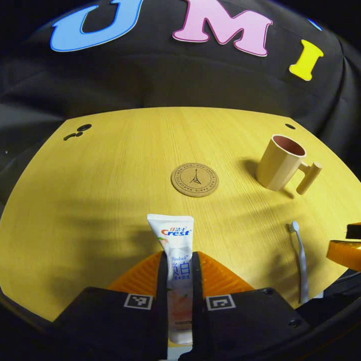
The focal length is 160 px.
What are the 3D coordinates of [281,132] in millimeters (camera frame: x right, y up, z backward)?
(406, 222, -527)

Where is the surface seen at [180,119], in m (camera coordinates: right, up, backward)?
(0.000, 0.233, -0.505)

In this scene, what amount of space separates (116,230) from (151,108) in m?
0.538

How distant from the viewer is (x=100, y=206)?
249 millimetres

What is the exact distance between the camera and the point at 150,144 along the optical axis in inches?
15.22

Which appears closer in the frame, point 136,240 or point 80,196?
point 136,240

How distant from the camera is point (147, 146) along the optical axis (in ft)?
1.248

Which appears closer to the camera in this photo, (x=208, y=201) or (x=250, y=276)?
(x=250, y=276)

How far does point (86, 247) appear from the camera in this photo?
0.192 m

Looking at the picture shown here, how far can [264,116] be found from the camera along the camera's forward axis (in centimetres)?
63.5

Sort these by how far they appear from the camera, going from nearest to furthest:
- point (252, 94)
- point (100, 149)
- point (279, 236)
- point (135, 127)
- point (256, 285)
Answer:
point (256, 285) → point (279, 236) → point (100, 149) → point (135, 127) → point (252, 94)

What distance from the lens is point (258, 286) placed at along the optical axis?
162 millimetres

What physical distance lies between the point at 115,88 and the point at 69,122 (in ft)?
0.792

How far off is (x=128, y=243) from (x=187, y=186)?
5.96 inches

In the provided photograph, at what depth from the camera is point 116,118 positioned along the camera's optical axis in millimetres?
496

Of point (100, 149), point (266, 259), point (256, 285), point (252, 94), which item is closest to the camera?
point (256, 285)

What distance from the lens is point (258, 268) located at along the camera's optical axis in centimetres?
18.3

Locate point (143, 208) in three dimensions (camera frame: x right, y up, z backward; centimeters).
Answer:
(-6.1, -5.1, -25.5)

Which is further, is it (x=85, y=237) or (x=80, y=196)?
(x=80, y=196)

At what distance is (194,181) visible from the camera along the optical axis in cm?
30.4

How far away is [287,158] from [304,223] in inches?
5.87

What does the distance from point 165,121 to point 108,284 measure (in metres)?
0.506

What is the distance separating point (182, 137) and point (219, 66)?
362 mm
